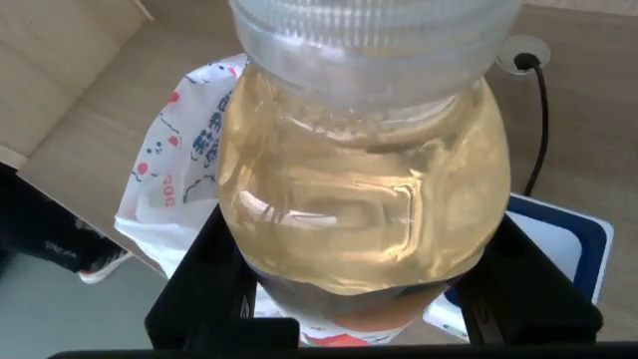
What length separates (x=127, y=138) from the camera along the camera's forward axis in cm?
47.5

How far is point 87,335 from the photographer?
109.6cm

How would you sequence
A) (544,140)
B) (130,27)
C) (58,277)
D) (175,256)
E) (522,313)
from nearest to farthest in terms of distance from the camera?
(522,313)
(175,256)
(544,140)
(130,27)
(58,277)

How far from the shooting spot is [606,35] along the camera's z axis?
0.381 m

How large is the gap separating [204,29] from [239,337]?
0.602 m

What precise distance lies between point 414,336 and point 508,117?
0.827 ft

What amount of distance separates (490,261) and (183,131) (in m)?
0.339

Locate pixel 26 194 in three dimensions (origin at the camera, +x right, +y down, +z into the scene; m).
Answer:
(-0.800, 0.050, 0.899)

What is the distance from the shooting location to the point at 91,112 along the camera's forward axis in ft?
1.720

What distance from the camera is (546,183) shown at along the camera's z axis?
12.41 inches

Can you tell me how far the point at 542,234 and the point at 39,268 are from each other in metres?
1.670

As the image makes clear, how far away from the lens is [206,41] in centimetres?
54.5

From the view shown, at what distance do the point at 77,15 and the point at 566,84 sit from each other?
657 mm

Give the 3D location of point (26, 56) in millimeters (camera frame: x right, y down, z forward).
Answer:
(-400, -166, 452)

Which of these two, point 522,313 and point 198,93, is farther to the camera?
point 198,93

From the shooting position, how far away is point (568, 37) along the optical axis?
0.393m

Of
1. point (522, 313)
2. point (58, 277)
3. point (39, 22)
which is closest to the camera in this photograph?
point (522, 313)

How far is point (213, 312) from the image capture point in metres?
0.068

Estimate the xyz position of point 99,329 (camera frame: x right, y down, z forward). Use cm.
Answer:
(-73.2, 51.4, 109.6)

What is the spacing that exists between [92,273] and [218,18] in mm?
1078

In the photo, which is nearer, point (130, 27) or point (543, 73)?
point (543, 73)

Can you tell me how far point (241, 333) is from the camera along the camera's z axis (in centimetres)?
6.3

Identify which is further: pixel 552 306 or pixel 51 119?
pixel 51 119
